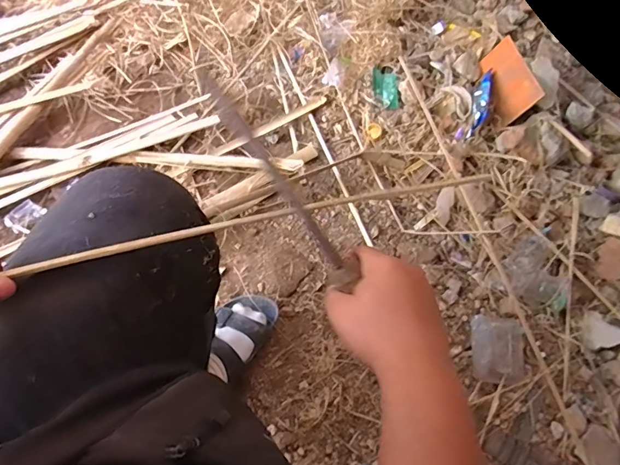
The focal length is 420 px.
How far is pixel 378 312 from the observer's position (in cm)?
31.6

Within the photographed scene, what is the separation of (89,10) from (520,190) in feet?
3.834

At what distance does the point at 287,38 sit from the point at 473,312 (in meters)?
0.819

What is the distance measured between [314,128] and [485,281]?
20.42 inches

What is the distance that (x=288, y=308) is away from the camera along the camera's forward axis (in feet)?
2.662

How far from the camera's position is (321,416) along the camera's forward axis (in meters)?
0.728

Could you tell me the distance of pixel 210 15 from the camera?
1115mm

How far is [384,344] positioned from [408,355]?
20 mm

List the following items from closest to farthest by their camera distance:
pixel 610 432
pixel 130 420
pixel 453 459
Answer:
1. pixel 453 459
2. pixel 130 420
3. pixel 610 432

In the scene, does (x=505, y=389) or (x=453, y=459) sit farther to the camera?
(x=505, y=389)

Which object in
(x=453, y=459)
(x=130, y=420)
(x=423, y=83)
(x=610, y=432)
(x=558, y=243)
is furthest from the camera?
(x=423, y=83)

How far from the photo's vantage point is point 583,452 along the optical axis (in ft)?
2.336

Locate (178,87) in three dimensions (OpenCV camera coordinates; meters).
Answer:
(-0.337, -0.372, 1.079)

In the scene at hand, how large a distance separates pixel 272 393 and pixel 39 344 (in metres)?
0.463

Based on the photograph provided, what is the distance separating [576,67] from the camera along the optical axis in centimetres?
111.3

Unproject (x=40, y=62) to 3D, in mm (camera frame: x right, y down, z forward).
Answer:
(-680, -430, 1063)

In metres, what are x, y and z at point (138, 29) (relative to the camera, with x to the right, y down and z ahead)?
(-0.444, -0.526, 1.091)

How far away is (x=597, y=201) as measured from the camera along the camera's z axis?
894mm

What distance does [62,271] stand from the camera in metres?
0.358

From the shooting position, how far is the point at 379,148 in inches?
38.51

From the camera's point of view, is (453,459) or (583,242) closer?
(453,459)

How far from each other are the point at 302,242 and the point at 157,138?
0.400 m

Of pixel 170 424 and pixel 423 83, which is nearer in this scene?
pixel 170 424
